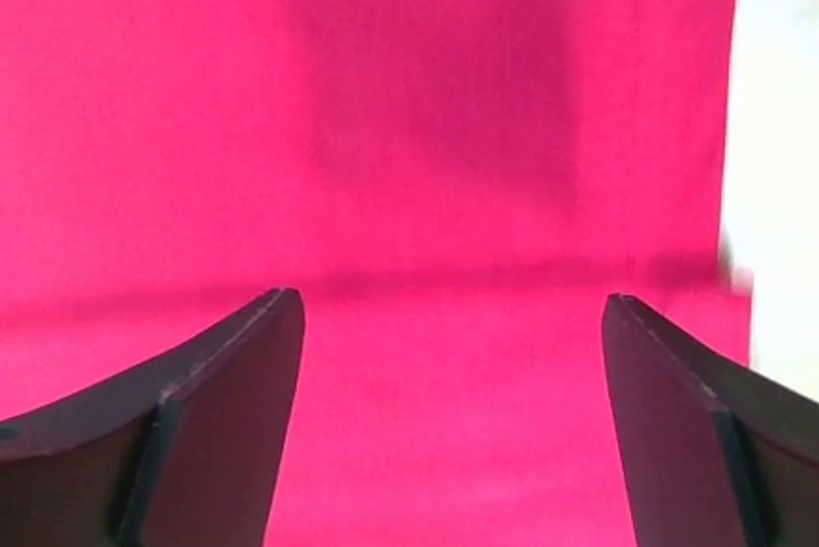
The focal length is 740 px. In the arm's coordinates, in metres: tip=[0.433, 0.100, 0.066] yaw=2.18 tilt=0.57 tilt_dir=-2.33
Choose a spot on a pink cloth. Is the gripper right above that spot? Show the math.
Pink cloth: pixel (372, 42)
Going straight down, the gripper lands at: (473, 232)
Gap right in the image ≈ -0.024 m
Gap up in the image ≈ 0.049 m
Image right, in the arm's axes = (cos(yaw), sin(yaw)) = (cos(2.18), sin(2.18)) = (-0.572, 0.820)
Image up, in the arm's axes = (-sin(yaw), cos(yaw)) = (-0.820, -0.572)
Move = gap right * image right + gap up * image up = -0.024 * (-0.572, 0.820) + 0.049 * (-0.820, -0.572) = (-0.026, -0.048) m
Target = tip + move = (0.433, 0.100) + (-0.026, -0.048) = (0.407, 0.052) m
Distance to move = sqrt((-0.026)^2 + (-0.048)^2) = 0.055 m
Lined up (within 0.02 m)? 0.055 >= 0.02, so no
